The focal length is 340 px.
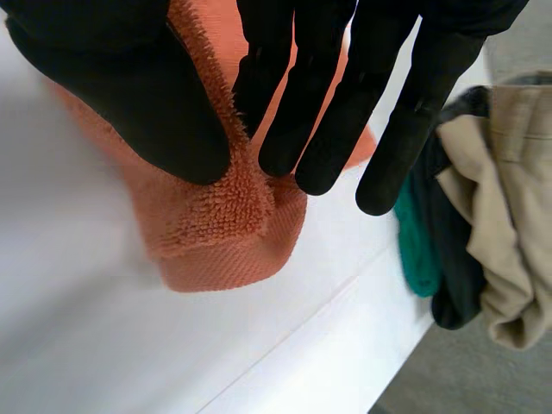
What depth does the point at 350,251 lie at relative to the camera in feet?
1.044

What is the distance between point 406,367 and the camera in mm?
1072

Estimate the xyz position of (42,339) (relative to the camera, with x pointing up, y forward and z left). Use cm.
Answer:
(-6.6, 16.4, 11.3)

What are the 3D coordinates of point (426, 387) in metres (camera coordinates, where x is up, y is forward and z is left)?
(-0.563, 1.032, -0.470)

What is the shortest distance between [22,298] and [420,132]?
7.41 inches

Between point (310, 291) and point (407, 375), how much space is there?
101.0 cm

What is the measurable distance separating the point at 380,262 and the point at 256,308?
15.9cm

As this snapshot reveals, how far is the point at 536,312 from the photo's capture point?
28.1cm

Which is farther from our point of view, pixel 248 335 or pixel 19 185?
pixel 248 335

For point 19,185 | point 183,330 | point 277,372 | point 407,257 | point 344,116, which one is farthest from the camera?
point 407,257

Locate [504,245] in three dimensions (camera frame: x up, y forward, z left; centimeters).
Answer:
(-3.4, 27.6, -18.9)

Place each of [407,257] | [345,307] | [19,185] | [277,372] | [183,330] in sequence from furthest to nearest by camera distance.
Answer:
[407,257], [345,307], [277,372], [183,330], [19,185]

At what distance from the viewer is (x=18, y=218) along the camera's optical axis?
0.161 m

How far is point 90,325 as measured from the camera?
178 mm

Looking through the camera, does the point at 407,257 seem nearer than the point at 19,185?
No

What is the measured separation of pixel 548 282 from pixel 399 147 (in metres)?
0.248

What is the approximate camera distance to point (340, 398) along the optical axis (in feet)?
0.982

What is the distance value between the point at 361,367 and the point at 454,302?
4.35 inches

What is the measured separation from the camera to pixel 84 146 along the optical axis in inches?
7.18

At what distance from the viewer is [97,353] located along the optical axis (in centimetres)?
17.9

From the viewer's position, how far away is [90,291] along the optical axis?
178 millimetres

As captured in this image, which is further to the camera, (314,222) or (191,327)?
(314,222)

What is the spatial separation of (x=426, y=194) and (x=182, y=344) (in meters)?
0.249
